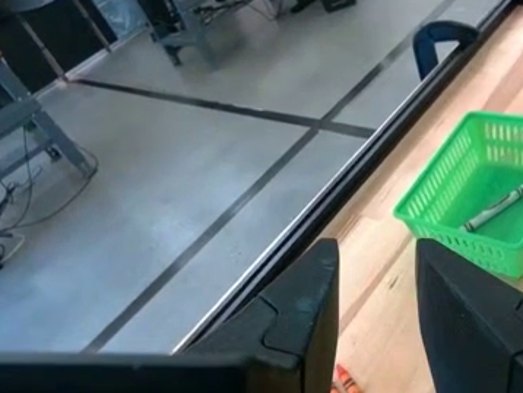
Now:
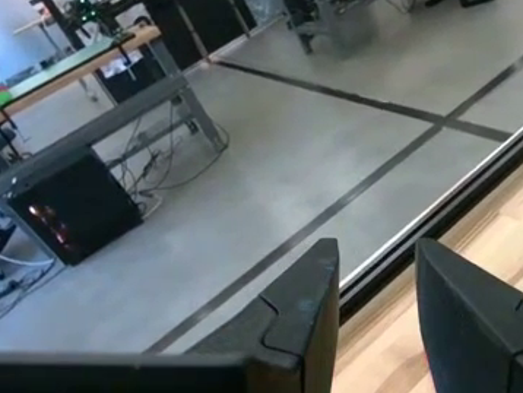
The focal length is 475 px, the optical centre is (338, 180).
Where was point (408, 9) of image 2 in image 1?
[274, 16]
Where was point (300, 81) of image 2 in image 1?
[170, 94]
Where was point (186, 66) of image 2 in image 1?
[38, 88]
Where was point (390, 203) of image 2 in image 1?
[276, 211]
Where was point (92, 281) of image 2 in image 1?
out of view
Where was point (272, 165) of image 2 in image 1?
[149, 186]
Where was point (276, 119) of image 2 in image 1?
[149, 136]
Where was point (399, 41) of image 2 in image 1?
[269, 48]
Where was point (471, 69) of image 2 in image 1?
[341, 71]
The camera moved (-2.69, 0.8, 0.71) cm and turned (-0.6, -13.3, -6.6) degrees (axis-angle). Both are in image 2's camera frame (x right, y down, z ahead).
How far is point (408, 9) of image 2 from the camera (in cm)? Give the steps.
Same point in image 1: (274, 16)
Lens distortion: small
Without the rotation = (274, 16) rotated by (0.6, 13.3, 6.6) degrees = (404, 10)
Disparity in x = 404 − 408 = -4 px, too small to triangulate
Depth by eye ≈ 404.6 cm
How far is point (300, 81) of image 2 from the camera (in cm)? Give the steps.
Same point in image 1: (170, 94)
Lens distortion: small
Without the rotation = (170, 94) rotated by (0.6, 13.3, 6.6) degrees = (297, 82)
Disparity in x = 297 − 300 = -3 px, too small to triangulate
Depth by eye ≈ 365.0 cm
